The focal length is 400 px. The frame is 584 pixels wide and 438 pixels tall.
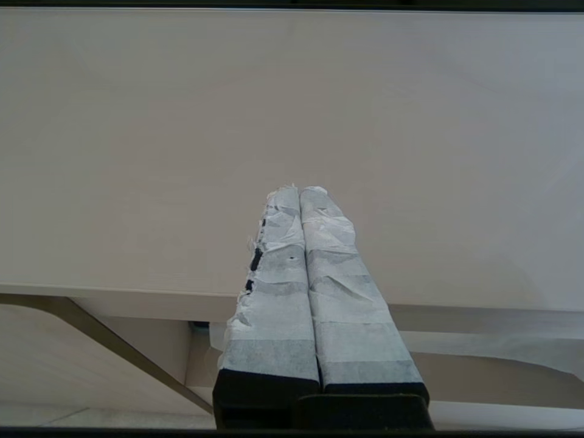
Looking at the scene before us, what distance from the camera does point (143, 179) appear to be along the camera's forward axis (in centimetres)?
26.3

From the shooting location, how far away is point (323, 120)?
299mm

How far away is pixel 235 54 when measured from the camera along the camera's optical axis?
1.102 feet

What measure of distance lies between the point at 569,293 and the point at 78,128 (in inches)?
13.46

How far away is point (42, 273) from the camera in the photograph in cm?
22.4

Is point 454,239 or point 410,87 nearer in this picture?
point 454,239

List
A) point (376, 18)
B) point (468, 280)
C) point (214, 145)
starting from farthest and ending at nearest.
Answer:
point (376, 18) → point (214, 145) → point (468, 280)

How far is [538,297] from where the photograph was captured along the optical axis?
9.21 inches

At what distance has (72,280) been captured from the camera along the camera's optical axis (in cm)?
22.3

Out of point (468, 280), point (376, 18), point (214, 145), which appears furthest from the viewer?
point (376, 18)

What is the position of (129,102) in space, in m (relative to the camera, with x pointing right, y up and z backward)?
(-0.127, 0.091, -0.301)

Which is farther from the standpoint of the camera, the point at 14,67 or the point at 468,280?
the point at 14,67

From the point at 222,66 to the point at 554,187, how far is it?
0.26m

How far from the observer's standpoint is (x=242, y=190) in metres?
0.26

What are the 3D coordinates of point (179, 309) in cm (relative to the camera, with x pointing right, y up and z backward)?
(-6.9, -5.6, -23.6)

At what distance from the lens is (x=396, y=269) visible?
238 millimetres

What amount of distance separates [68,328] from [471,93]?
34.3 centimetres

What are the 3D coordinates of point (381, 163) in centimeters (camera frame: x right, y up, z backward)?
(6.2, 3.8, -28.0)

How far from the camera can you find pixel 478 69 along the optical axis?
33.7 cm

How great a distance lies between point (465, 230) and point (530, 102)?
0.458ft

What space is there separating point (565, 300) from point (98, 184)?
297 mm

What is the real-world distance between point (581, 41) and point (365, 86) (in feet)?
0.66

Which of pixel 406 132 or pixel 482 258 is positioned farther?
pixel 406 132
